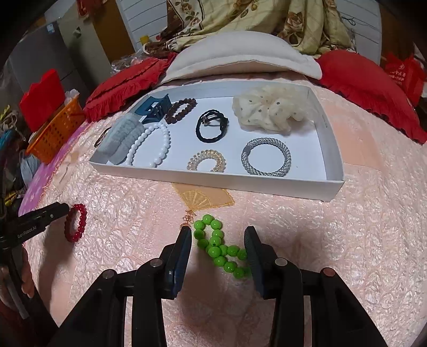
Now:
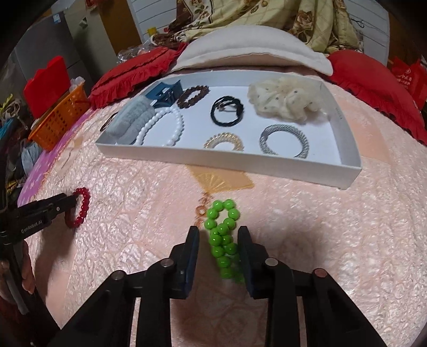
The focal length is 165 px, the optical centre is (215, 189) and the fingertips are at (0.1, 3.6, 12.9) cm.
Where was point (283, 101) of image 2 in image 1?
[267, 113]
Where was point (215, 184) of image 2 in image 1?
[198, 202]
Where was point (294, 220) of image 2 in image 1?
[272, 235]
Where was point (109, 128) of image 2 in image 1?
[101, 146]
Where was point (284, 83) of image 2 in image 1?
[268, 93]
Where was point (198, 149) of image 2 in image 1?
[181, 171]
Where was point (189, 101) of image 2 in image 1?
[177, 115]
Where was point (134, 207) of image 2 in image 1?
[125, 224]
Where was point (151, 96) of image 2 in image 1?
[140, 111]
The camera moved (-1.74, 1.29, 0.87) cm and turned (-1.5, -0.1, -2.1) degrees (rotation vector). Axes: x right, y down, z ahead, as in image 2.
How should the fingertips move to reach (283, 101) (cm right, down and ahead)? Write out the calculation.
In image 1: (267, 113)
Lens distortion: too large to triangulate
Depth ≈ 17.1 cm
Right of the camera ≈ 8.6 cm
Down from the camera ≈ -10.9 cm
Offset = (right, down, depth) - fingertips = (8.6, -10.9, 17.1) - (0.1, 3.6, 12.9) = (8.5, -14.5, 4.2) cm
Between the fingers? no
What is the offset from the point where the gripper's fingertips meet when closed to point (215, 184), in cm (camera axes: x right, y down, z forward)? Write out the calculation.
In image 1: (198, 202)
Lens distortion: small
Without the rotation = (198, 202) rotated by (1.5, 0.1, 2.1) degrees = (198, 197)
Parallax in x = 198 - 215 = -17 px
Pixels from centre = 198 - 215 = -17 px
Depth = (focal length · move right - pixels from centre · move ahead) / parallax = (165 · (-1.74) - (-17) · 0.87) / (-17) = (-287.1 - (-14.79)) / (-17) = -272.31 / (-17) = 16.0 cm
Right of the camera = (x - centre x) · depth / focal length = (215 - 215) · 16.0 / 165 = 0.0 cm
Down from the camera = (y - centre y) · depth / focal length = (184 - 189) · 16.0 / 165 = -0.5 cm
Offset = (right, down, depth) - fingertips = (0.0, -0.5, 16.0) - (0.1, 3.6, 12.9) = (-0.1, -4.1, 3.1) cm
Between the fingers? no
